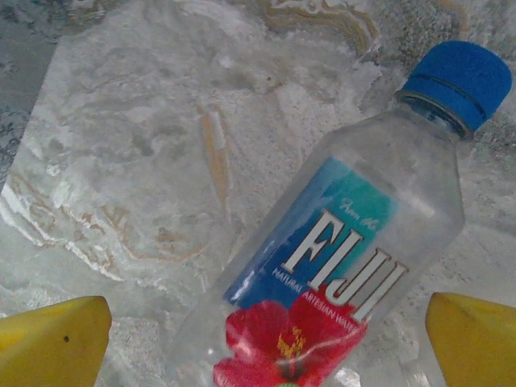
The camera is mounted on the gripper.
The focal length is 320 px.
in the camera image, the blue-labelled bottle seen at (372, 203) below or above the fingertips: above
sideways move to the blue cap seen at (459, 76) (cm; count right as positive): 6.2
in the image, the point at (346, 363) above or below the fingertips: below
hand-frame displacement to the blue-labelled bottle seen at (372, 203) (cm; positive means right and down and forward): 3.2, -2.8, 1.7
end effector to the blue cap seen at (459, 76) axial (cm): 3.9
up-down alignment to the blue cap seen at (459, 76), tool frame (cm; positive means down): -6.3
